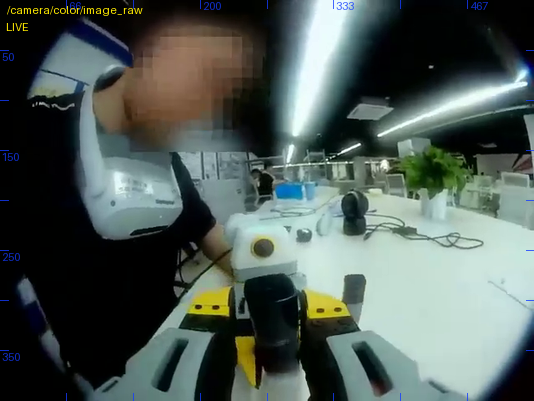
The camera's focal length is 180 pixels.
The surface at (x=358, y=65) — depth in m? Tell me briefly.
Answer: About 1.85 m.
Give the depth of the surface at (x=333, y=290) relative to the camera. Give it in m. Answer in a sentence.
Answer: I'd say 0.27 m.
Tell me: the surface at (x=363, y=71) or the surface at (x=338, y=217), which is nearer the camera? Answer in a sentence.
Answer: That would be the surface at (x=338, y=217).
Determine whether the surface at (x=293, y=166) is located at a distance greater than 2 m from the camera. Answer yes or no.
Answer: Yes.
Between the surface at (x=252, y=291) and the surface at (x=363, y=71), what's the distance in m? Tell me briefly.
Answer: Roughly 3.30 m in a straight line.
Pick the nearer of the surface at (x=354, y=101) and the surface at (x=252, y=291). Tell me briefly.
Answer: The surface at (x=252, y=291), I think.
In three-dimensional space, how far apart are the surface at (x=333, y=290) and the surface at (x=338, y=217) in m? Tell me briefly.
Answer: About 0.58 m.
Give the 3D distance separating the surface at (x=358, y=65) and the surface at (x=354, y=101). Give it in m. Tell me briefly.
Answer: About 1.18 m, straight-line.
